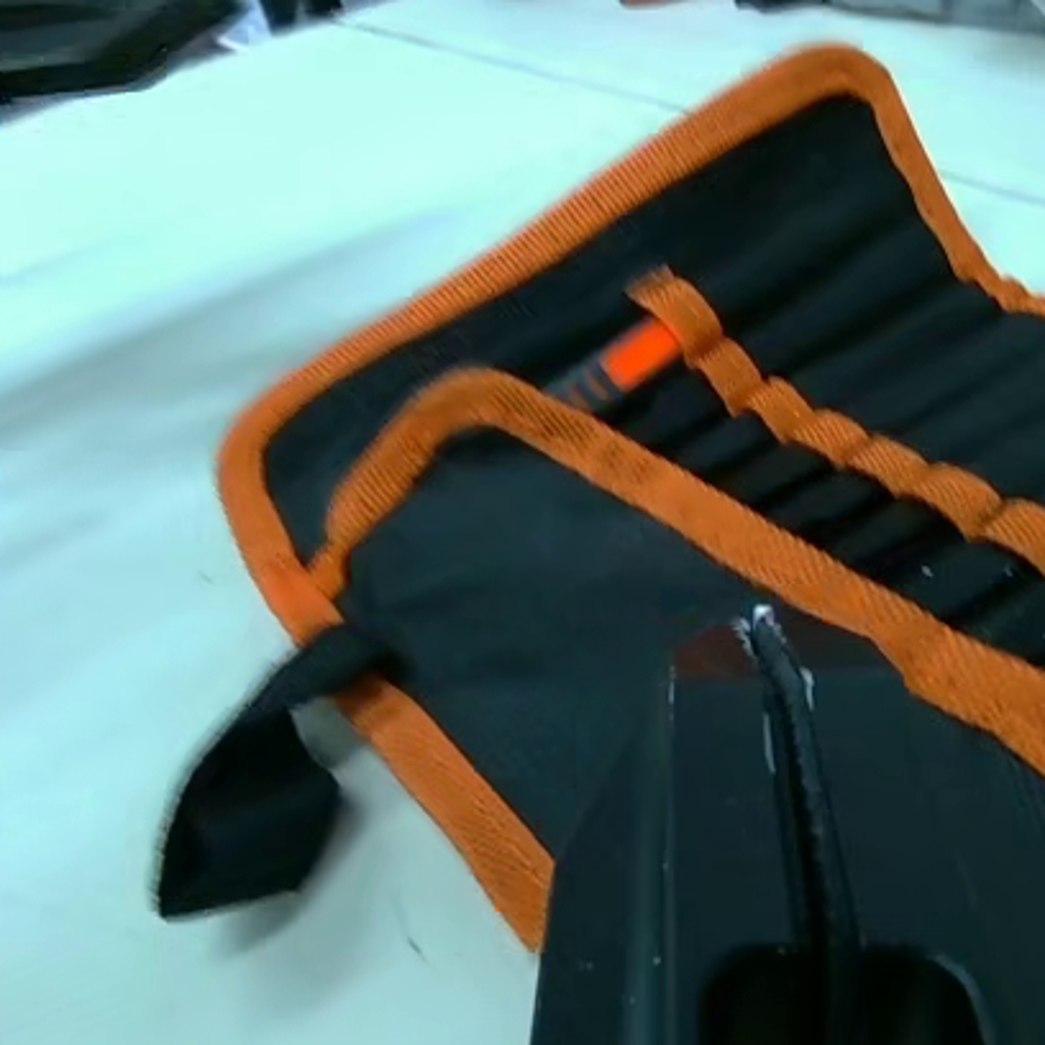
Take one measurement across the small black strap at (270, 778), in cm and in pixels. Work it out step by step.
True span ~ 2.0 cm
Edges: (208, 750), (338, 809)
Span in pixels = sqrt((338 - 208)**2 + (809 - 750)**2) = 143 px
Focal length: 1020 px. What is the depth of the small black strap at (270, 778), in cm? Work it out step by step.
Depth = focal length * true span / span in pixels = 1020 * 2.0 / 143 = 14.3 cm
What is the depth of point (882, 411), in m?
0.190
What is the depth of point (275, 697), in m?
0.148
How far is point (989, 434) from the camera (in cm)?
17.8
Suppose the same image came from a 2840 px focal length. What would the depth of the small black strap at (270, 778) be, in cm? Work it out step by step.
Depth = focal length * true span / span in pixels = 2840 * 2.0 / 143 = 39.7 cm
